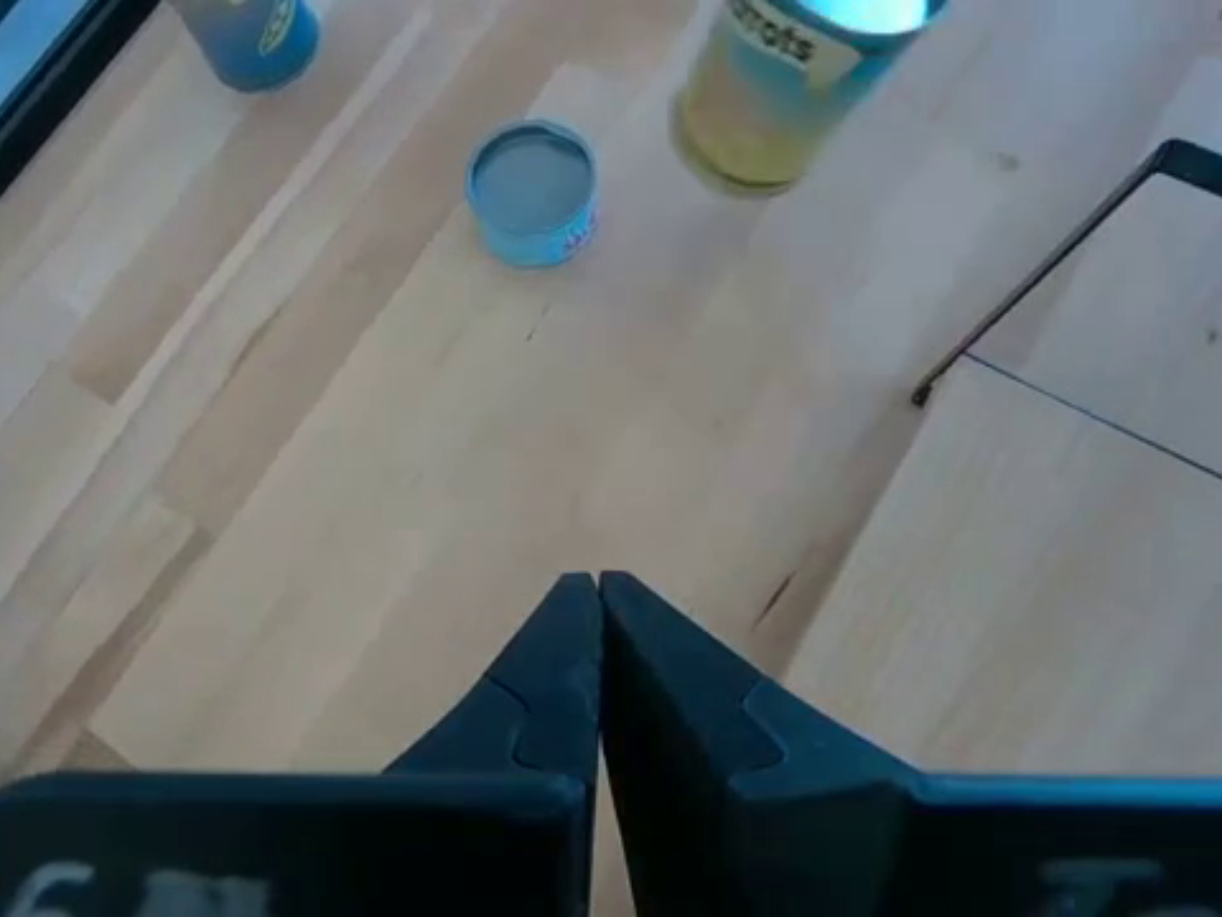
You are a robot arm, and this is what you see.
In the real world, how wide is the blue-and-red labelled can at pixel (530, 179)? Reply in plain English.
2.5 inches, roughly.
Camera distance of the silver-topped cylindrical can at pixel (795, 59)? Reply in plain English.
10.9 inches, roughly.
